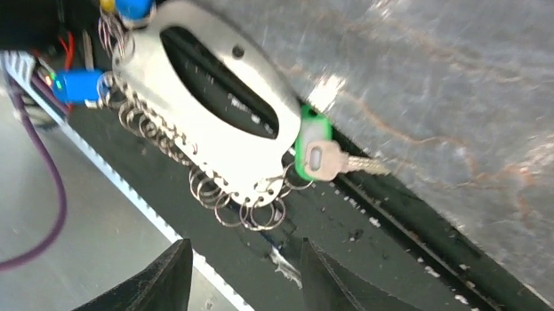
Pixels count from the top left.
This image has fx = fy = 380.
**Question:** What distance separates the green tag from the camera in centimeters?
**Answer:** 22.9 cm.

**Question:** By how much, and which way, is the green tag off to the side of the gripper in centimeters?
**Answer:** 4.2 cm to the right.

